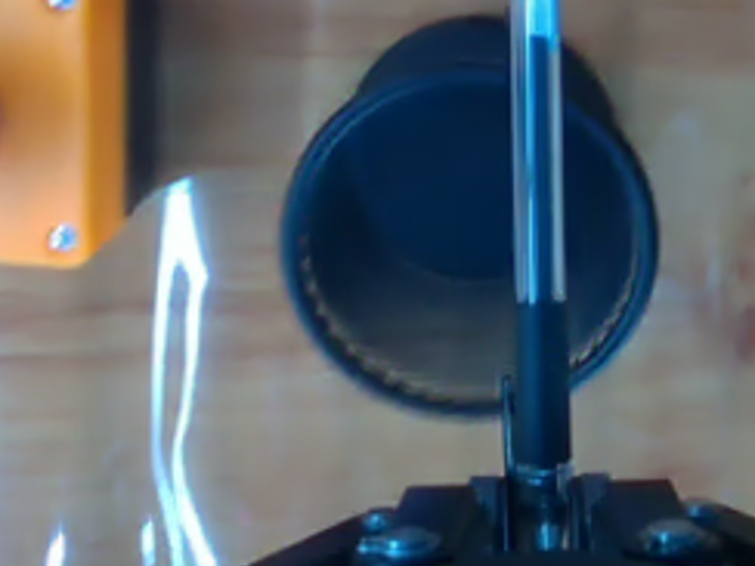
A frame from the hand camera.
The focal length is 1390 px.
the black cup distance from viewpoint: 40.9 cm.
